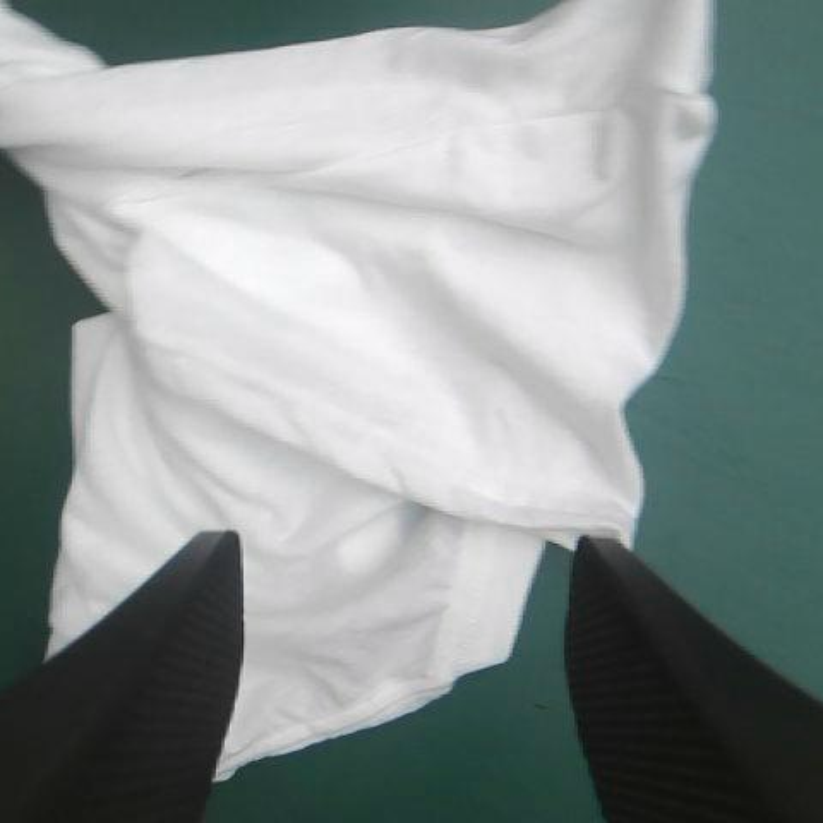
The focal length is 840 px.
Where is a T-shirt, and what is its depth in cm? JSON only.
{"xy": [364, 307], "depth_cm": 29.6}
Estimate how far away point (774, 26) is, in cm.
29.6
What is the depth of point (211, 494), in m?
0.302
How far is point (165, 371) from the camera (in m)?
0.291
